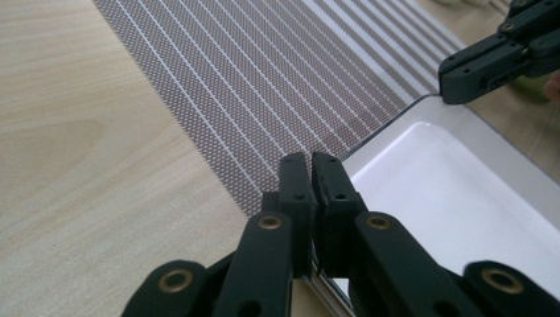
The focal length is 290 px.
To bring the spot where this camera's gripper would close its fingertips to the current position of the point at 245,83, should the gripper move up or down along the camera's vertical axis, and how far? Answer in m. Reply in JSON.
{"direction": "up", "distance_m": 0.053}

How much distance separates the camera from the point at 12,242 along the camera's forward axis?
0.338 feet

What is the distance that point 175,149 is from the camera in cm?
14.0

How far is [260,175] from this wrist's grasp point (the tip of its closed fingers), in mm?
39

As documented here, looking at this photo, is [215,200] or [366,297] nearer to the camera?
[366,297]

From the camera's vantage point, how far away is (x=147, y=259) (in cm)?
11.3

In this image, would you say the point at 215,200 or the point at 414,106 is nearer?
the point at 215,200

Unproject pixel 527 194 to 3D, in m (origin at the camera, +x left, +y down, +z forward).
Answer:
(-0.164, 0.024, 0.188)

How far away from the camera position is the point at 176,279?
0.06m

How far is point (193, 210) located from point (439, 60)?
0.26 m

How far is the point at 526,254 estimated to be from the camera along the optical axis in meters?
0.17

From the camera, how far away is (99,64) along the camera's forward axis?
0.497ft

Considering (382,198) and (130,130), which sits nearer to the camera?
(130,130)

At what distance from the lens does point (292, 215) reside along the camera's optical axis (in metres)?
0.08

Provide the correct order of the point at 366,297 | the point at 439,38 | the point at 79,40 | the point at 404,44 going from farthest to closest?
the point at 439,38, the point at 404,44, the point at 79,40, the point at 366,297

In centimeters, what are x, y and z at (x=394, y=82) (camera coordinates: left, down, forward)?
(-8.9, -6.0, 22.4)

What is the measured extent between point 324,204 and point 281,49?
6.03 inches

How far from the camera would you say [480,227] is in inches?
6.73

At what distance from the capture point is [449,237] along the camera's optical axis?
160 mm

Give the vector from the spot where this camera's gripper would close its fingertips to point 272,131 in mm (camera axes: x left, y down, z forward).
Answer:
(14, -23, 50)

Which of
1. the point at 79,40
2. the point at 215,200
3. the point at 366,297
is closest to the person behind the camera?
the point at 366,297

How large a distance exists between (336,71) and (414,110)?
0.06m

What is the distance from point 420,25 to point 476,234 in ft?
0.72

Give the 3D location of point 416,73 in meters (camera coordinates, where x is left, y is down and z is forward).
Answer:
(-0.116, -0.072, 0.242)

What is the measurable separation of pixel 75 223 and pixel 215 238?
55 mm

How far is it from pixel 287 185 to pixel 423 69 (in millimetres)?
221

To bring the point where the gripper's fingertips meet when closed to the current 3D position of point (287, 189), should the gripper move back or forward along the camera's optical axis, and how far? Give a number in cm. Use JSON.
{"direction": "back", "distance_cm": 3.0}
